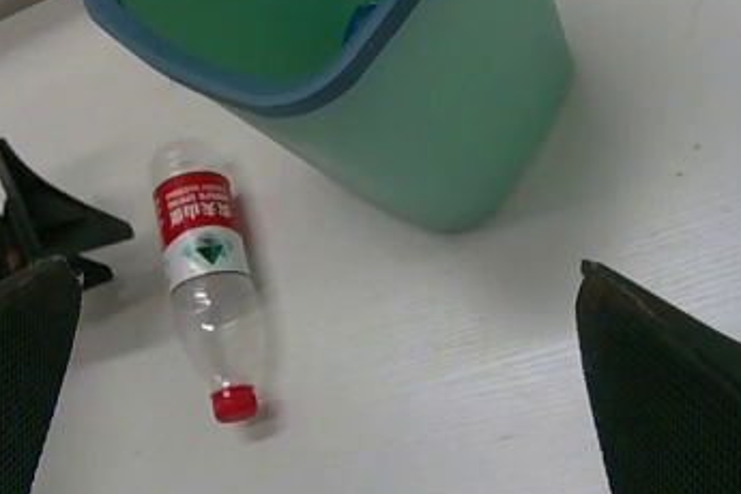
- If you faced the camera, which of your ears, right or left, would be farther from the bottle at (194, 198)?
A: right B: left
- B
- If an object sitting exactly at the photo's centre swapped places with the bottle at (194, 198), which way would the bottle at (194, 198) move, left or right?
A: left B: right
- B
